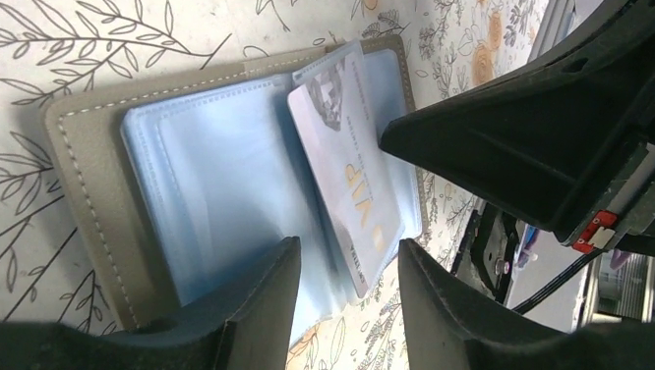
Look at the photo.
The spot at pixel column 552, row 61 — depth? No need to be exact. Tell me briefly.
About 17 cm from the camera.
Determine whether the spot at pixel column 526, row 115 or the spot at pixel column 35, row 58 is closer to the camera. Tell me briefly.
Pretty sure it's the spot at pixel column 35, row 58.
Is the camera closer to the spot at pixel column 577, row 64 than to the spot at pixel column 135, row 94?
no
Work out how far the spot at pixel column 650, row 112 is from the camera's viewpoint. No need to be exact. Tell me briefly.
About 14 cm.
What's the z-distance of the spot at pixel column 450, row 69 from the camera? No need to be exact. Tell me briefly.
26 cm.
